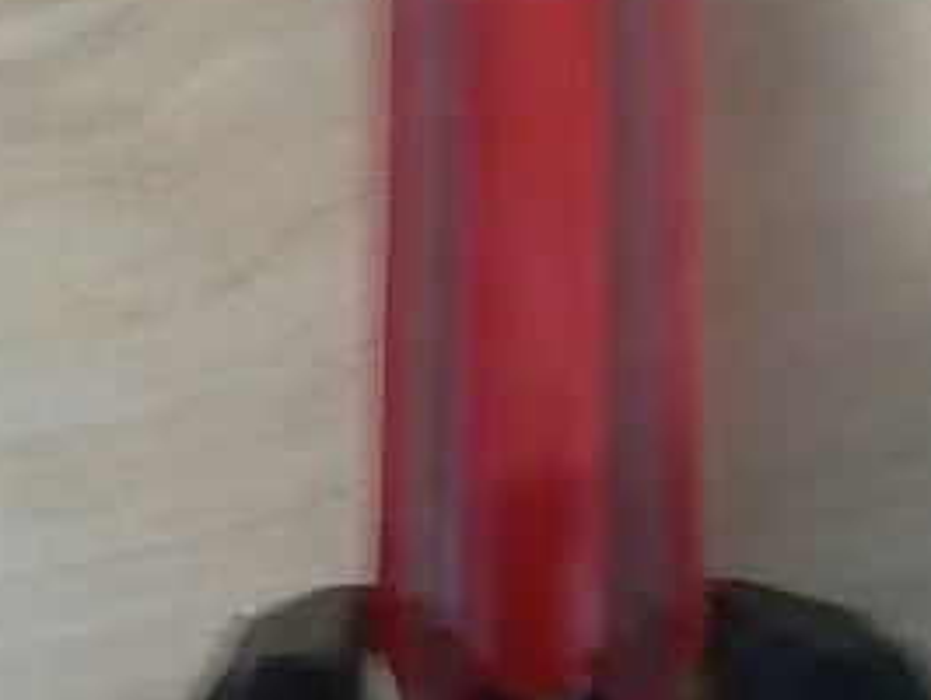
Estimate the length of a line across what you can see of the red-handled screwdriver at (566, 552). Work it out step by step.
Physical size ≈ 2.4 cm
Endpoints: (383, 551), (694, 554)
Size in the image = √((694 - 383)² + (554 - 551)²) = 311 px
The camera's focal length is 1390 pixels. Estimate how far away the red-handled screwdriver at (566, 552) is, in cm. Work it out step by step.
Distance from the camera = focal length · physical size / size in the image = 1390 · 2.4 / 311 = 10.7 cm
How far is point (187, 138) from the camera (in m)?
0.126
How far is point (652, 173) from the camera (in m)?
0.107
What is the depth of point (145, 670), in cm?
12.1
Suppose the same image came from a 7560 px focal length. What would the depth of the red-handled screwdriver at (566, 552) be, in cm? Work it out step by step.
Distance from the camera = focal length · physical size / size in the image = 7560 · 2.4 / 311 = 58.3 cm
